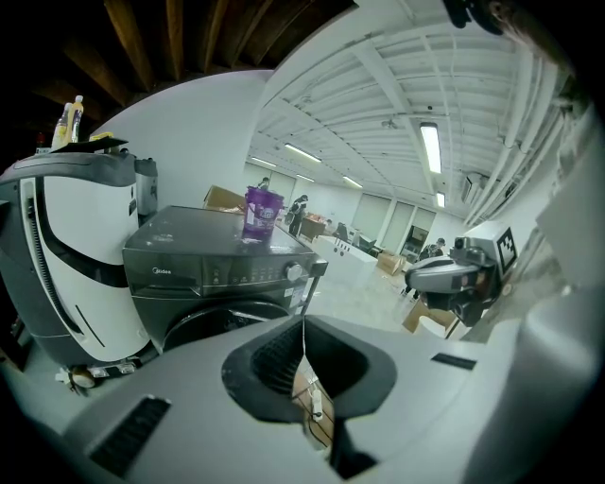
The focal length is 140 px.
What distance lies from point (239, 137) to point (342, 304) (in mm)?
2775

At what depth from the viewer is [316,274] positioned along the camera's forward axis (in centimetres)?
138.9

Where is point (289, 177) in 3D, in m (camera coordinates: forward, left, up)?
(5.321, 0.476, 2.625)

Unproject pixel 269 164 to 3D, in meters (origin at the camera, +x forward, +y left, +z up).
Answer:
(5.200, 1.275, 3.187)

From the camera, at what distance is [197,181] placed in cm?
129.3

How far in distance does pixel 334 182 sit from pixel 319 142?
2664 millimetres

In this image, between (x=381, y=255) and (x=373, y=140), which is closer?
(x=373, y=140)

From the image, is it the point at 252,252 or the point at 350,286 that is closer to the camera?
the point at 252,252

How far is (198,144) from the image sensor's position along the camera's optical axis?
3.768ft

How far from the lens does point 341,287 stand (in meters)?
2.672

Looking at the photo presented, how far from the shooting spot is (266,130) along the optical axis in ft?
11.218

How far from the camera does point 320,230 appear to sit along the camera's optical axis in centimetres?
474.4

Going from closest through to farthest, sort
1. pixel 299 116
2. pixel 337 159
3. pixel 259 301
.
pixel 259 301
pixel 299 116
pixel 337 159

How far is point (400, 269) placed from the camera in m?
4.108

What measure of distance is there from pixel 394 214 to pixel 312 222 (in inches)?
134.28

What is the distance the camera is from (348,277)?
2.880 metres

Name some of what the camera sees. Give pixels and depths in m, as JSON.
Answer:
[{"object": "dial", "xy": [295, 273], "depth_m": 0.507}]

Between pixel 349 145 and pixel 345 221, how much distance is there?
3.004 meters
